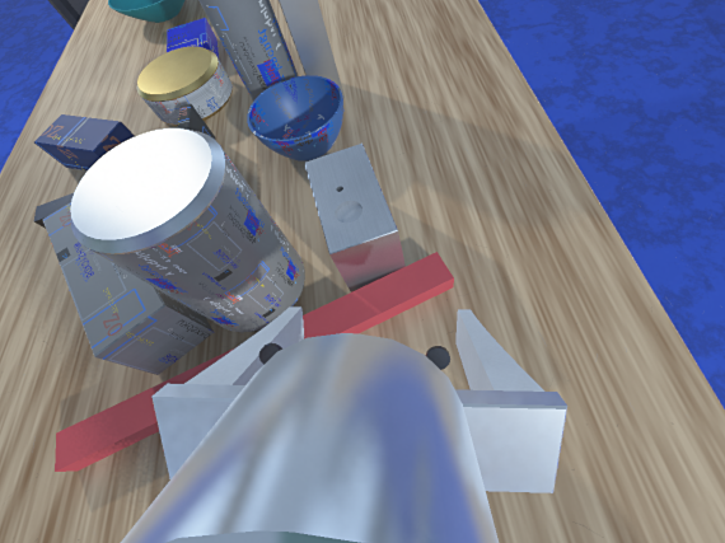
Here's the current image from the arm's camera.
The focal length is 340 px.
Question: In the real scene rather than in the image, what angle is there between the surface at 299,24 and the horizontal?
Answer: Roughly 90°

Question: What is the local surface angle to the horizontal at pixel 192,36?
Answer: Roughly 0°

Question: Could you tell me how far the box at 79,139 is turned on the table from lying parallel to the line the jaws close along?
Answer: Roughly 16°

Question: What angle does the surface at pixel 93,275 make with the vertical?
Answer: Roughly 90°

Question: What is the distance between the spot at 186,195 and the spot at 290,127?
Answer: Roughly 20.8 centimetres

